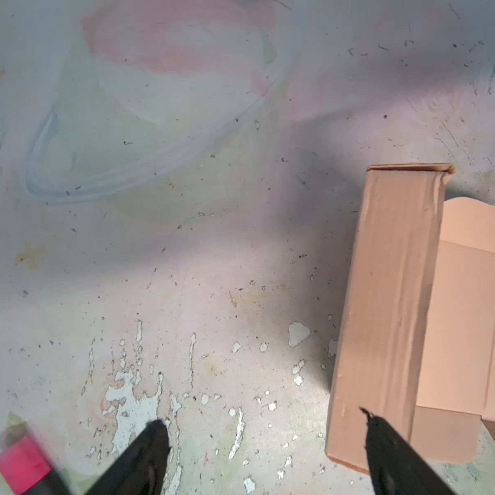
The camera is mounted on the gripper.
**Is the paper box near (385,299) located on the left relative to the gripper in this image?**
No.

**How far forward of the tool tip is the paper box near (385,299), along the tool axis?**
0.064 m along the approach axis.

